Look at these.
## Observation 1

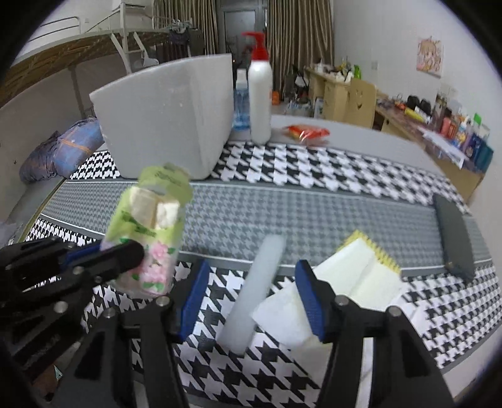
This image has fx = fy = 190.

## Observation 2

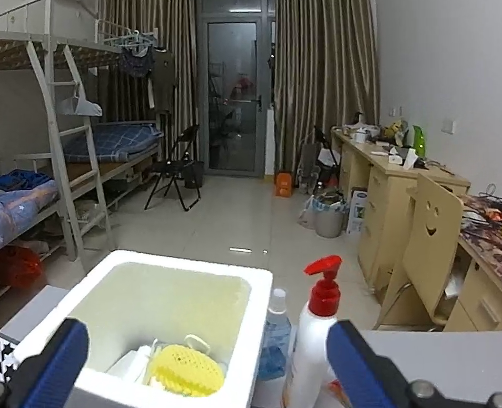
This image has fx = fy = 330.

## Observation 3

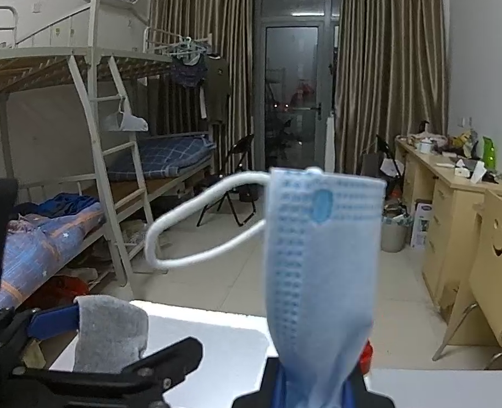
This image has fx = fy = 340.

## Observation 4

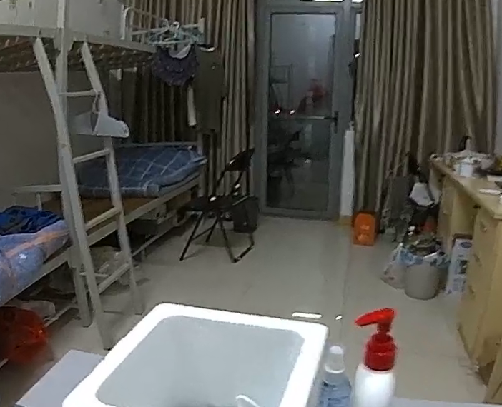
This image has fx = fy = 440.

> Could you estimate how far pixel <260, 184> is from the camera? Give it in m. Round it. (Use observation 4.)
4.12 m
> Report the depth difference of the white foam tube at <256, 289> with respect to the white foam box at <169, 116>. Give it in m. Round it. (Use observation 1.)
-0.04 m
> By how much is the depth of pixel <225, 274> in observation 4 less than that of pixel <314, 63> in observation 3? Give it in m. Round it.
0.71 m
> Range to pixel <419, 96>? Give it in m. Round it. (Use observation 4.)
3.50 m
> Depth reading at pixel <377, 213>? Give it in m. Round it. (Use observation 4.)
3.66 m
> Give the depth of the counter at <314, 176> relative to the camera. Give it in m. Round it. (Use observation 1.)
0.26 m
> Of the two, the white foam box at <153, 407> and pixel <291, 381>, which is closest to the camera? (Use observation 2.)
the white foam box at <153, 407>
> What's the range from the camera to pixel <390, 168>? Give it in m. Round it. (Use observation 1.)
0.28 m
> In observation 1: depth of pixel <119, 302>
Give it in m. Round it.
0.14 m
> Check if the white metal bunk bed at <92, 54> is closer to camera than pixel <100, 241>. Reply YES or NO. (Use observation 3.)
YES
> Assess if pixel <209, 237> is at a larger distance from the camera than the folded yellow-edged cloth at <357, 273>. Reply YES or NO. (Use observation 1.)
YES
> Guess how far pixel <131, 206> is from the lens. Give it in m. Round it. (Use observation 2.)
2.96 m
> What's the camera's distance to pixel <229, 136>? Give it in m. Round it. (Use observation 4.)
3.91 m
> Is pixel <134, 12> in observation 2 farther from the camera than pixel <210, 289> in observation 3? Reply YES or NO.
YES
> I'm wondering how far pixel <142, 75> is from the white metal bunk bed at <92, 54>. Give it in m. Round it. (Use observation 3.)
1.76 m
